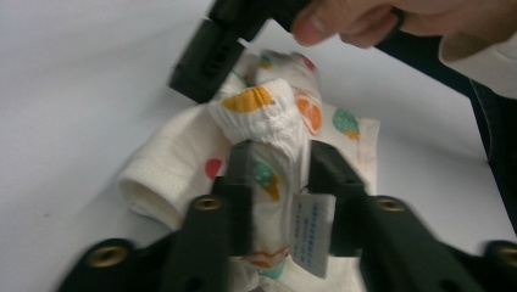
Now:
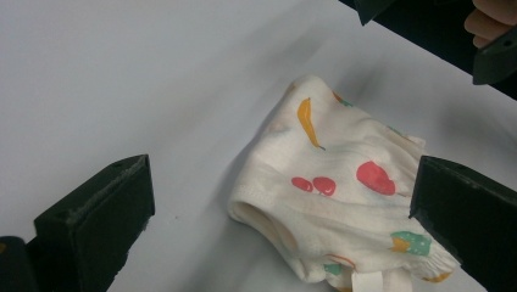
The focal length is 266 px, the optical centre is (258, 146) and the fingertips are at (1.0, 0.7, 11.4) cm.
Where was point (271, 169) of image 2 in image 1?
[180, 143]
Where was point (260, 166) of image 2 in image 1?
[166, 137]
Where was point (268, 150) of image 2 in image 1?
[182, 122]
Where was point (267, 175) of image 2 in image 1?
[173, 150]
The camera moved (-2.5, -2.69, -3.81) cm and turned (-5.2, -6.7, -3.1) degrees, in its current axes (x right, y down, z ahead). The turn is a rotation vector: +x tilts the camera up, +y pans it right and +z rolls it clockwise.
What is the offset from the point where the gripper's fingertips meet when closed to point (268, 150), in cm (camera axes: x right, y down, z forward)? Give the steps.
Match in image 1: (182, 122)
Lens distortion: small
Corrected for the turn = (182, 122) rotated by (5.2, 6.7, 3.1) degrees = (216, 95)
Parallax in y = 95 - 150 = -55 px
Pixels from centre = 95 - 146 = -51 px
Depth = (focal length * move down - pixels from centre * move ahead) / parallax = (266 * (-2.69) - (-51) * (-3.81)) / (-55) = (-715.54 - 194.31) / (-55) = -909.85 / (-55) = 16.5 cm
Right of the camera = (x - centre x) * depth / focal length = (268 - 258) * 16.5 / 266 = 0.6 cm
Down from the camera = (y - centre y) * depth / focal length = (150 - 146) * 16.5 / 266 = 0.2 cm
Offset = (right, down, depth) - fingertips = (0.6, 0.2, 16.5) - (1.0, 0.7, 11.4) = (-0.4, -0.5, 5.1) cm
Between the fingers? no
